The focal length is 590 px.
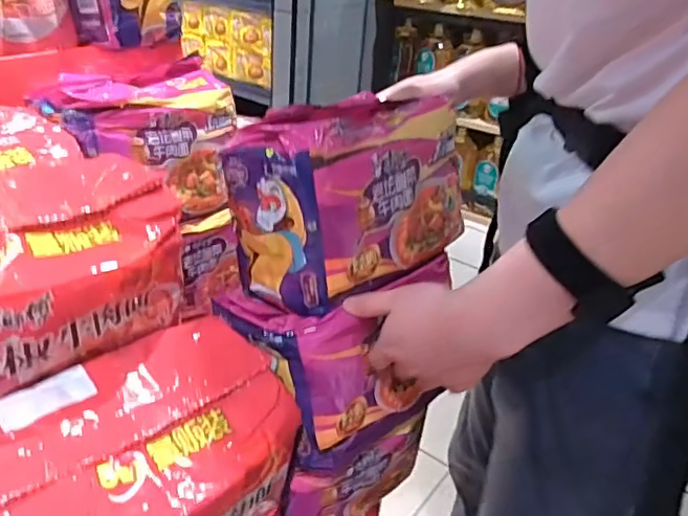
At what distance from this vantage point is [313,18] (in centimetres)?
242.1

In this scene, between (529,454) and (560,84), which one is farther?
(529,454)

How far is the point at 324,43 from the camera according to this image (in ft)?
8.289

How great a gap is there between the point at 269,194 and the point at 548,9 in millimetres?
265

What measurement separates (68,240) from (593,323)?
0.394 meters

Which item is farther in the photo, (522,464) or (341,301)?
(522,464)

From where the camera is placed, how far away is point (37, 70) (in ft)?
1.921

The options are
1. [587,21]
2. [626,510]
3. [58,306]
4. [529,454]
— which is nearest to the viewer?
[58,306]

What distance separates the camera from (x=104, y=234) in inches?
15.20

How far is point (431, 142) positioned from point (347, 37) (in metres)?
2.332

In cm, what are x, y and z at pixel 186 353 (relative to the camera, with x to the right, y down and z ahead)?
(-11.7, 7.0, 43.1)

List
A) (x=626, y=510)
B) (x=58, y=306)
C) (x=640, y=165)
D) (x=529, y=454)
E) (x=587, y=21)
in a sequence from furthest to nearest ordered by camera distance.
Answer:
(x=529, y=454) → (x=626, y=510) → (x=587, y=21) → (x=58, y=306) → (x=640, y=165)

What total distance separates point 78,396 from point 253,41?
2.528m

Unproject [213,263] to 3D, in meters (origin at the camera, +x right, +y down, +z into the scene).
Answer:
(-0.156, 0.006, 0.692)

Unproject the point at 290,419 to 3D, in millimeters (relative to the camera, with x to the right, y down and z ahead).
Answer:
(-40, 119, 433)

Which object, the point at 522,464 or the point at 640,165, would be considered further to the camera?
the point at 522,464

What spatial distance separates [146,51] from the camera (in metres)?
0.669

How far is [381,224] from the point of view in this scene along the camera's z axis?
1.540 feet

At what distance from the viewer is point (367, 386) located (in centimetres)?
50.1

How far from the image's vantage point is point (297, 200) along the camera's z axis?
0.428m

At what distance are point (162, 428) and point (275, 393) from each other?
83 millimetres

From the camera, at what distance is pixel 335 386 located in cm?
48.1

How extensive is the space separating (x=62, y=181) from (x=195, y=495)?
0.763 ft
